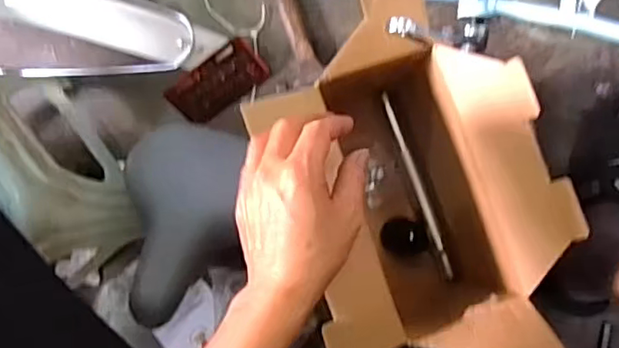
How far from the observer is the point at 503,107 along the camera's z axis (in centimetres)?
52.5

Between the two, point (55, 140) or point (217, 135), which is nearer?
point (217, 135)

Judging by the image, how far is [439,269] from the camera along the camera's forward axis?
0.74 m

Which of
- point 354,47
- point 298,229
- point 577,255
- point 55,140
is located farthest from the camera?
point 55,140

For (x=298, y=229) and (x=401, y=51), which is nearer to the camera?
(x=298, y=229)

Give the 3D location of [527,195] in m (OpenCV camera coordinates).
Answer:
(0.195, 0.019, 0.530)

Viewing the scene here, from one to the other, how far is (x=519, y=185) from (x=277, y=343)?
0.28 meters

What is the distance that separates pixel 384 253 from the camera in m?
0.74

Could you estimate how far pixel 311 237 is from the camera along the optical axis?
399 millimetres

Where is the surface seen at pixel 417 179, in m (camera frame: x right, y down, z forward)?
(0.136, 0.007, 0.741)

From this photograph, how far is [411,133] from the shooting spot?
736 millimetres

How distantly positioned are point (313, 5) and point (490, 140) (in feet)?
1.15

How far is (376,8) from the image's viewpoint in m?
0.54

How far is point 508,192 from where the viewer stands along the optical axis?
1.781 ft

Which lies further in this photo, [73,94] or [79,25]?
[73,94]

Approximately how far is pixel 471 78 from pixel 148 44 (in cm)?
41.6

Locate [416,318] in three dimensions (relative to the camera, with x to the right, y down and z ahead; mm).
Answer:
(135, 182, 746)

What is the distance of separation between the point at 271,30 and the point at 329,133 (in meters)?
0.41

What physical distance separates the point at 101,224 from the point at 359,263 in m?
0.34

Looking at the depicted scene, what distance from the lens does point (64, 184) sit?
654 millimetres

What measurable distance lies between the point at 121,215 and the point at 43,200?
0.11 meters

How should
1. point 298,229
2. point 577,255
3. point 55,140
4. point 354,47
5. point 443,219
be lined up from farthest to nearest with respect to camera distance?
point 55,140, point 443,219, point 577,255, point 354,47, point 298,229

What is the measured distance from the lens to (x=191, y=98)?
77.3 centimetres
